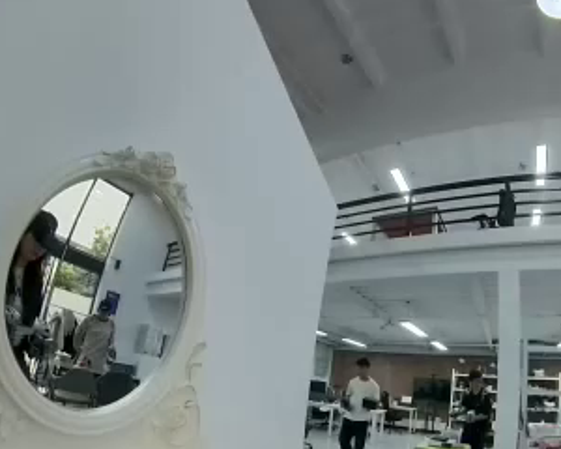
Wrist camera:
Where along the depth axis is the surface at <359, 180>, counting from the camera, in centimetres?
616.9 centimetres.
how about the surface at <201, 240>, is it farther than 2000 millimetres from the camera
No.
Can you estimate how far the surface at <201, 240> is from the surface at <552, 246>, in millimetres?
2997 millimetres.
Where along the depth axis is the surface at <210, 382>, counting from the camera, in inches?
31.3 inches.
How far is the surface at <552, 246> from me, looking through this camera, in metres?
1.932 metres.
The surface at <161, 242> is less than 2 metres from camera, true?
Yes.
